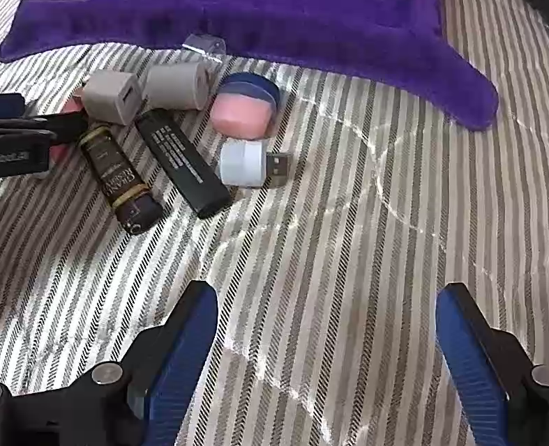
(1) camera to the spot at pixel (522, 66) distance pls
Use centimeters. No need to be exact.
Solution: 26 cm.
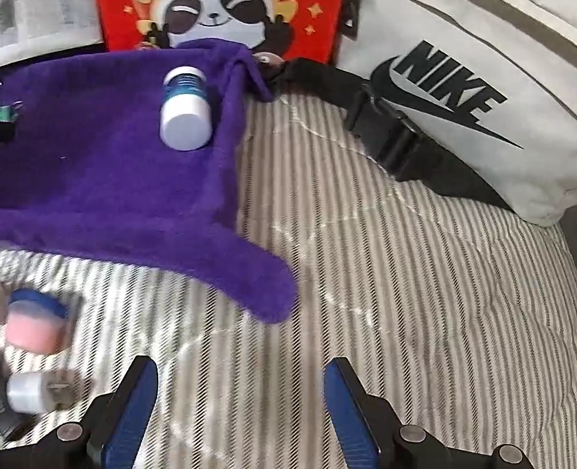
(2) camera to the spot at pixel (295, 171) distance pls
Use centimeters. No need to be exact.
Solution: 26 cm.
